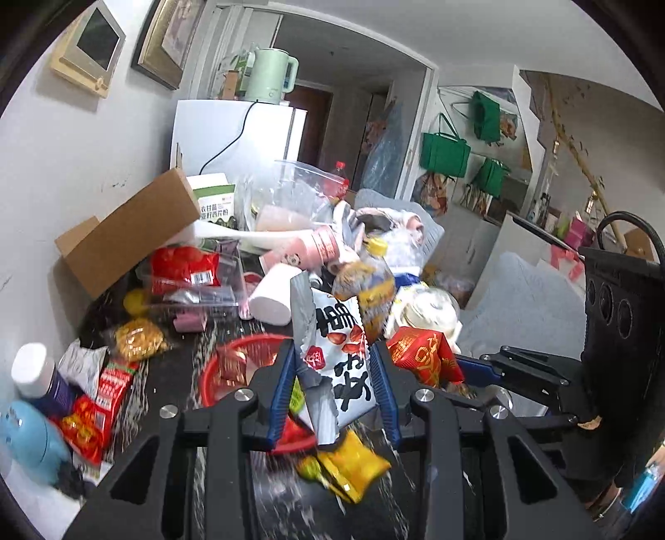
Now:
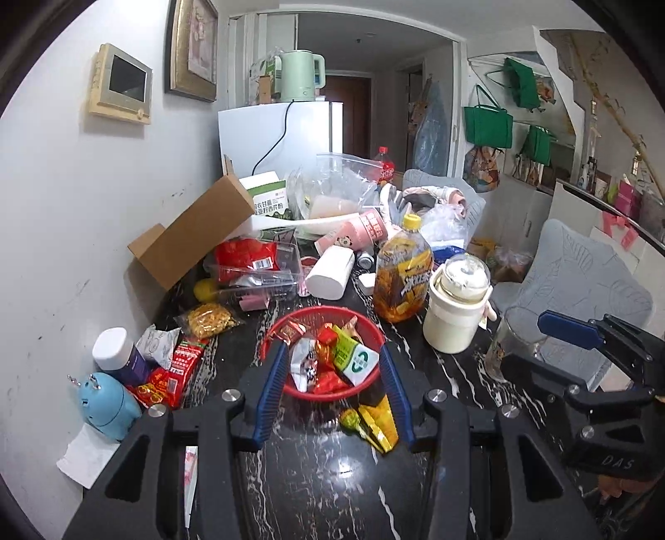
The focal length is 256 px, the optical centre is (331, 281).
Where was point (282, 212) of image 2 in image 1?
[226, 219]
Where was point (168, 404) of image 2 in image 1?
[98, 443]
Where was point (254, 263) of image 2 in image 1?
[192, 275]
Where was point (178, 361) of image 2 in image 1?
[105, 388]
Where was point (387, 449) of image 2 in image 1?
[355, 499]
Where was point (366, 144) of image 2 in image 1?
[315, 158]
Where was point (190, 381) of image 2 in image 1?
[119, 415]
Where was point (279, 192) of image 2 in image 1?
[226, 197]
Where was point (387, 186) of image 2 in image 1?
[342, 203]
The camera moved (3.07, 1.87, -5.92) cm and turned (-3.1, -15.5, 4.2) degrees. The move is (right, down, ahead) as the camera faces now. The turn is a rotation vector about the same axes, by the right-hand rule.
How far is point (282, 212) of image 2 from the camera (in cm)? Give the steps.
In image 1: (226, 219)
Lens distortion: too large to triangulate
Depth ~ 75.2 cm
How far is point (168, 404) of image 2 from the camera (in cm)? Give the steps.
In image 1: (98, 443)
Lens distortion: too large to triangulate
Depth ~ 29.4 cm
